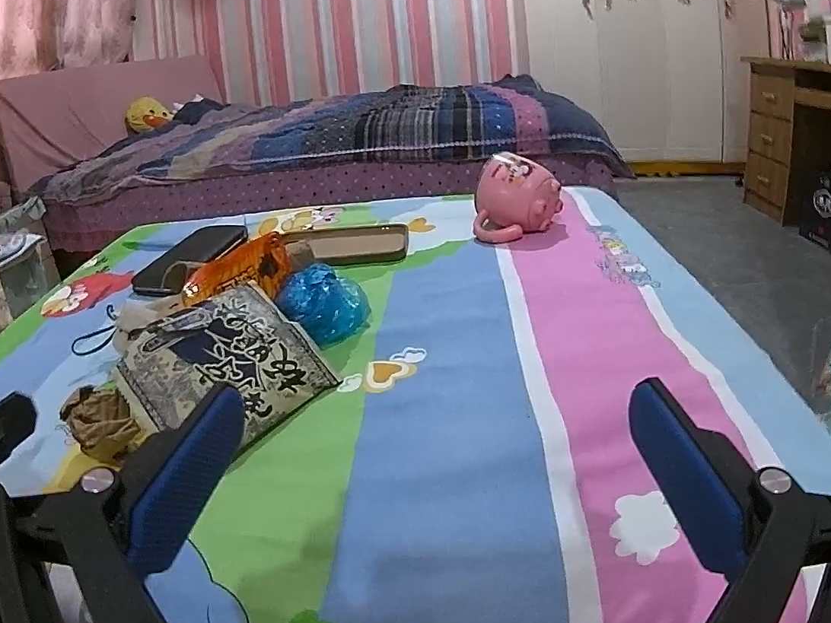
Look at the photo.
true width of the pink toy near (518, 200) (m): 0.09
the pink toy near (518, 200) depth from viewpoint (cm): 47
